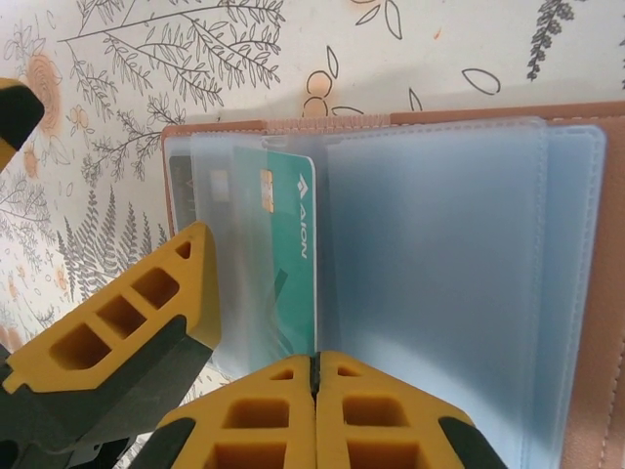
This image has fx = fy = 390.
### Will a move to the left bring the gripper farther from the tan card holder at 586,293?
Yep

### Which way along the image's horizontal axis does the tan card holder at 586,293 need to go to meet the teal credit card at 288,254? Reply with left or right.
Left

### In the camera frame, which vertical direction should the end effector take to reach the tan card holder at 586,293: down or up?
Up

